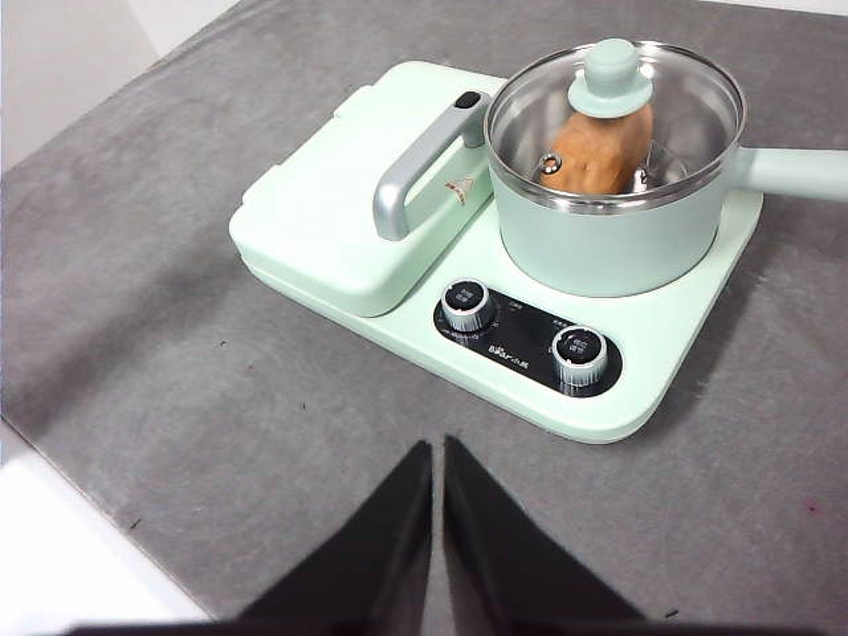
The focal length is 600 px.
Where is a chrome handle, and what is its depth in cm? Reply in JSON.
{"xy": [418, 167], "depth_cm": 41.6}
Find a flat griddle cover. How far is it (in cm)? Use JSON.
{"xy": [350, 198], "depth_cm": 46.2}
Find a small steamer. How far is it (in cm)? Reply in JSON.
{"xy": [604, 225], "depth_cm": 34.9}
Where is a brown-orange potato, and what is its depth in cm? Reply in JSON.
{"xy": [598, 147], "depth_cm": 37.4}
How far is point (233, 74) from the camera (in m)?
0.80
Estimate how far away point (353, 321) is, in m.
0.44
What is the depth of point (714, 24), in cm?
66.0
